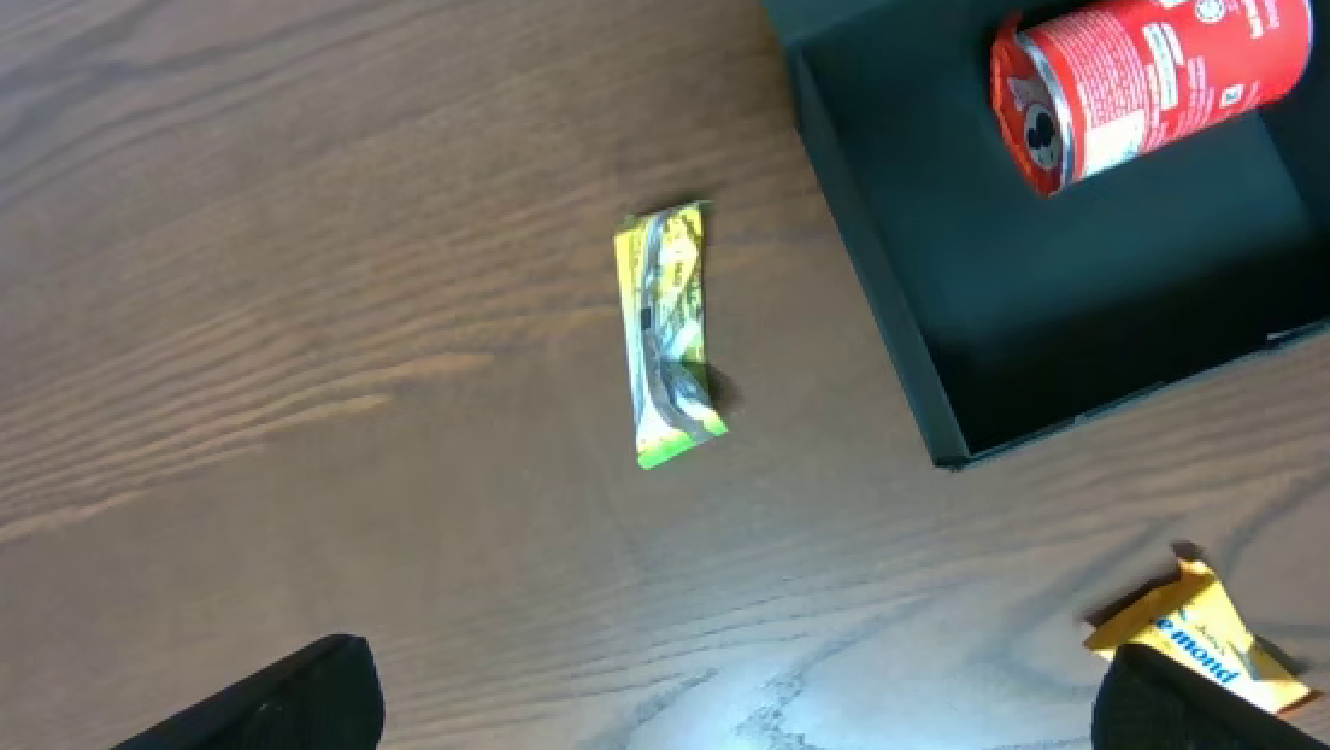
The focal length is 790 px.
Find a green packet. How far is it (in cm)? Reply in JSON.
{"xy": [658, 242], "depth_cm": 36.2}
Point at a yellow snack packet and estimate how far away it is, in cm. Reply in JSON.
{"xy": [1184, 620], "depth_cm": 32.4}
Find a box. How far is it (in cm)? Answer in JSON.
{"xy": [1058, 305], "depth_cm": 36.2}
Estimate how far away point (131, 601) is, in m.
0.427
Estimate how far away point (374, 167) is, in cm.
42.3
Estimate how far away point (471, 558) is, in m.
0.399
